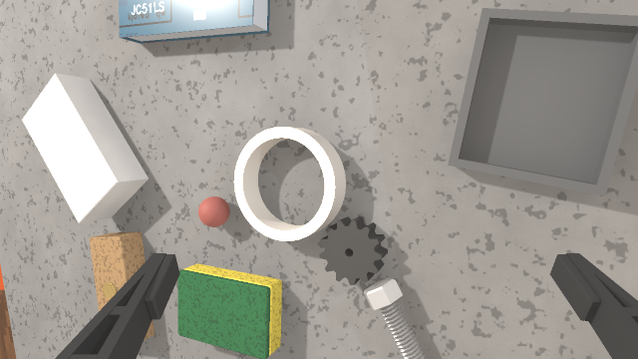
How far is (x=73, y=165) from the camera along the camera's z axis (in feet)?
1.344

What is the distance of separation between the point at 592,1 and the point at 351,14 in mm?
162

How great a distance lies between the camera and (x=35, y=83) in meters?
0.484

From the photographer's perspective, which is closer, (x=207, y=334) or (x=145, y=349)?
(x=207, y=334)

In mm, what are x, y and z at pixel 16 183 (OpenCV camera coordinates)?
(-384, 6, 515)

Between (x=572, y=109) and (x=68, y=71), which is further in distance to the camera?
(x=68, y=71)

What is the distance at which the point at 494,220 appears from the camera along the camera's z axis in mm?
290

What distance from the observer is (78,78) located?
1.418 feet

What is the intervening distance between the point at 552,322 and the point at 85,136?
43.3 centimetres

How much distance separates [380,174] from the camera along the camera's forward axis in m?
0.321

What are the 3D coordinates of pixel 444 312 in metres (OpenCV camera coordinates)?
(0.095, 0.102, 0.309)

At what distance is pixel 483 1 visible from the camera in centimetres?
28.1

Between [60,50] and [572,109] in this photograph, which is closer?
[572,109]

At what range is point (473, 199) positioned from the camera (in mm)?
295

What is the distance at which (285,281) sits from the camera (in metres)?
0.365

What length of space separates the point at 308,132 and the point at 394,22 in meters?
0.106

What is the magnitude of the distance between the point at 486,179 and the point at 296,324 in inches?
8.06
